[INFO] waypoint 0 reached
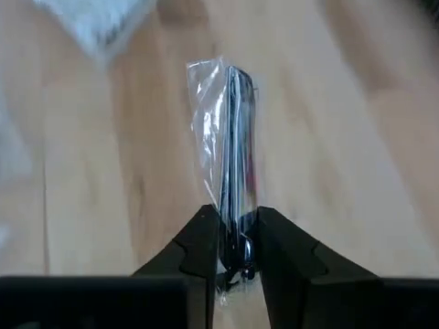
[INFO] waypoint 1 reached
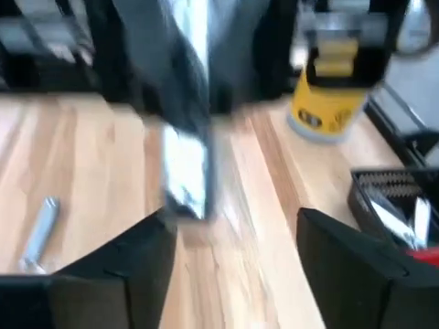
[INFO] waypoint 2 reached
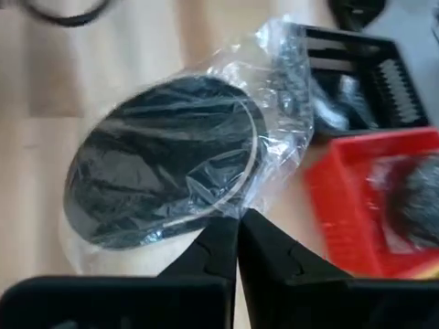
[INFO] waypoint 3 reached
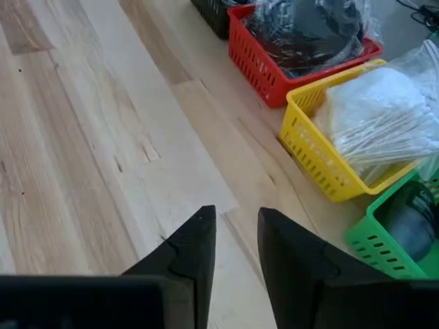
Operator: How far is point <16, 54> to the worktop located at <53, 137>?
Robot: 110 millimeters
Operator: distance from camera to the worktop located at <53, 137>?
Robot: 256 millimeters
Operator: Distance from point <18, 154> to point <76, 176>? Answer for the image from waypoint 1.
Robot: 93 millimeters
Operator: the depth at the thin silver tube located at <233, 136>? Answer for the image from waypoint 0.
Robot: 106 millimeters
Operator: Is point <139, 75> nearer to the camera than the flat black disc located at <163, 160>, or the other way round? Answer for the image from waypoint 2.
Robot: the flat black disc located at <163, 160>
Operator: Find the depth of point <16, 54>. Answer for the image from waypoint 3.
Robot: 290 millimeters
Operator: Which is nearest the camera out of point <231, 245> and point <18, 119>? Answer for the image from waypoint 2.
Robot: point <231, 245>
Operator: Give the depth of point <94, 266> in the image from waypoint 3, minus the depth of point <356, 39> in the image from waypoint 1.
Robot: 73 millimeters
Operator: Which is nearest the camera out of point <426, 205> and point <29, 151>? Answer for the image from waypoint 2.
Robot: point <29, 151>
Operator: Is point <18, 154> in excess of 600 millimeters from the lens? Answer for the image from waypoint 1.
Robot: no
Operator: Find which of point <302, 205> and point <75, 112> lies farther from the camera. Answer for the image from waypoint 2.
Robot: point <302, 205>
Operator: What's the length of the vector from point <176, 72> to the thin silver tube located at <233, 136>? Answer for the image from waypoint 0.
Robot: 122 millimeters
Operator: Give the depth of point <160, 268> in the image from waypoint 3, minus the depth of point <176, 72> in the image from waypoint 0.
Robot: -148 millimeters
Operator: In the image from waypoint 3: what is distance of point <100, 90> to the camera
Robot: 293 millimeters
